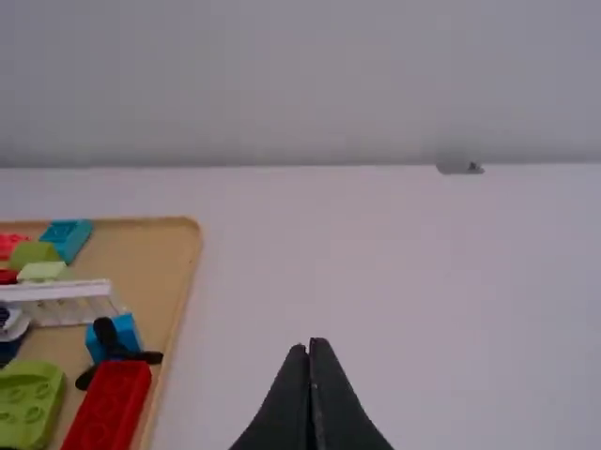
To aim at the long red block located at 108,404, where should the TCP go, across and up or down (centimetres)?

Needs 12.8 centimetres left and 13.0 centimetres down to point at the long red block located at 108,404.

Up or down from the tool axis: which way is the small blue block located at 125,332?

To aim directly at the small blue block located at 125,332, the end effector must shift, in its own frame, down.

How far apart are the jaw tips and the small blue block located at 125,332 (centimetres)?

My estimate: 21.7 centimetres.

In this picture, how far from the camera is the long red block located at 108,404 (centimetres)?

The depth is 23.1 centimetres.

